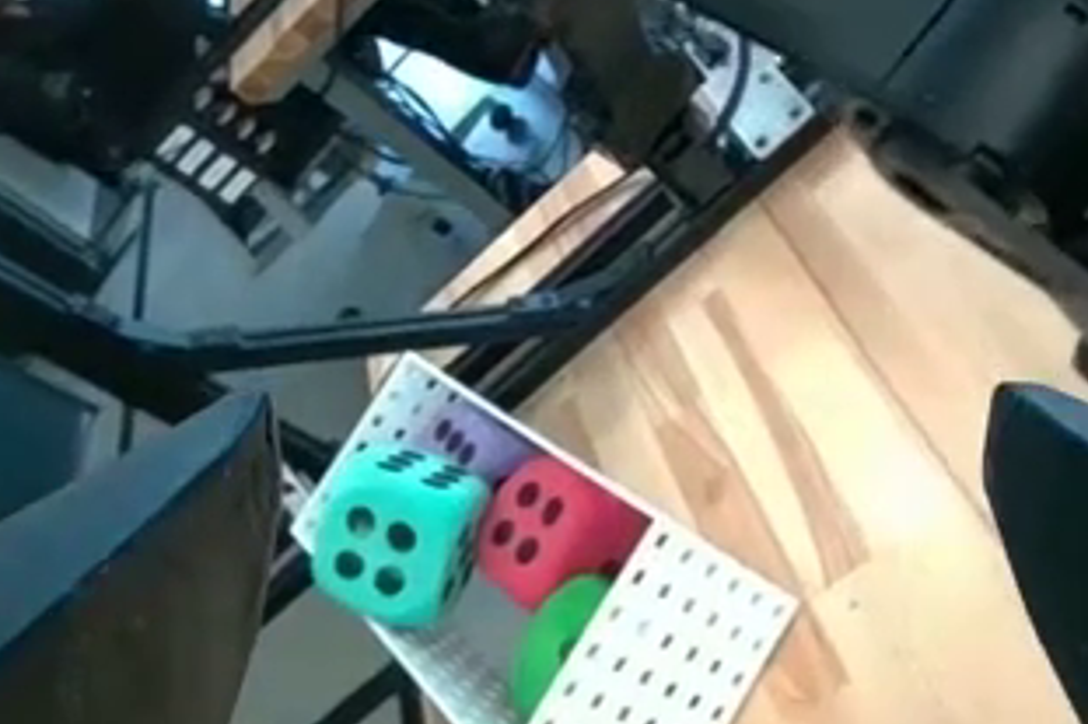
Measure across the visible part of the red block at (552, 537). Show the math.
Actual size ≈ 7.6 cm
Endpoints: (515, 596), (589, 481)
Size in the image = √((589 - 515)² + (596 - 481)²) = 137 px
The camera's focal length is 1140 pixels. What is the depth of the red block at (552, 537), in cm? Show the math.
Depth = focal length × actual size / size in the image = 1140 × 7.6 / 137 = 63.2 cm
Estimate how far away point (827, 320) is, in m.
0.692
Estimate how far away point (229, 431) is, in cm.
9.4
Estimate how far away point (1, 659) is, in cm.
6.1
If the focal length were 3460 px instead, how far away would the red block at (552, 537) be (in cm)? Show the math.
Depth = focal length × actual size / size in the image = 3460 × 7.6 / 137 = 191.9 cm
